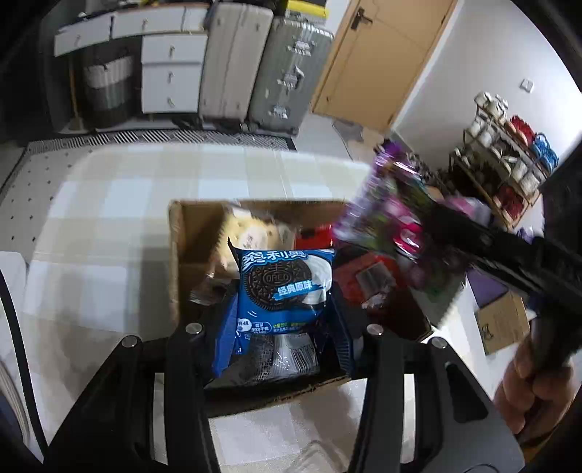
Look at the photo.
Input: Checking: how far is the checked worktop at <109, 218> from my camera right now in millimeters? (Use "None" if it's out of view.)
Output: approximately 301 mm
Input: How far away from the viewer does the blue biscuit pack sit in millimeters? (Use "None" if it's out of view.)
Output: approximately 104 mm
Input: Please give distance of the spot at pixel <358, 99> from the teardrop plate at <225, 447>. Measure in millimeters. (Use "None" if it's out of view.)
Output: None
